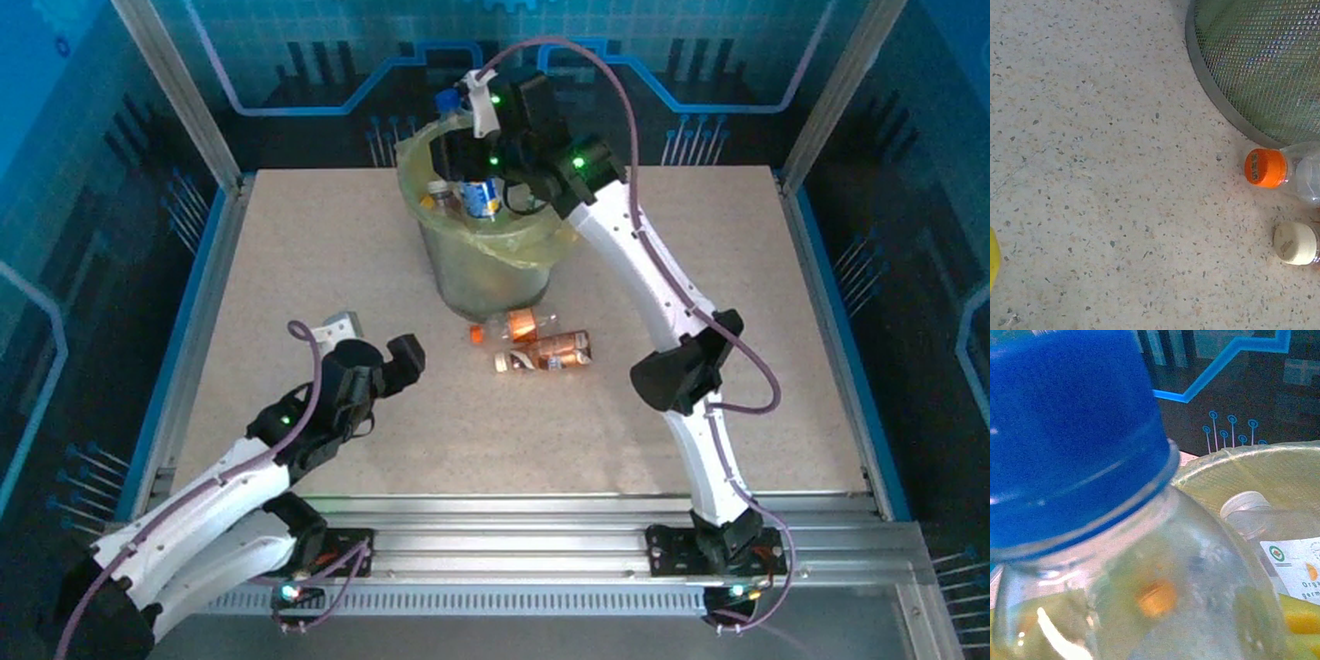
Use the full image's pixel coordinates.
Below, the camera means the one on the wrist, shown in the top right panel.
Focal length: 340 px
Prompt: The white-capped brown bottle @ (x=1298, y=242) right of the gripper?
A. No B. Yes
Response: B.

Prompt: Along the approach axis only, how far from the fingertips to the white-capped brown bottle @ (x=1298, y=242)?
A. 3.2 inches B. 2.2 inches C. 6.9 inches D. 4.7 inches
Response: D.

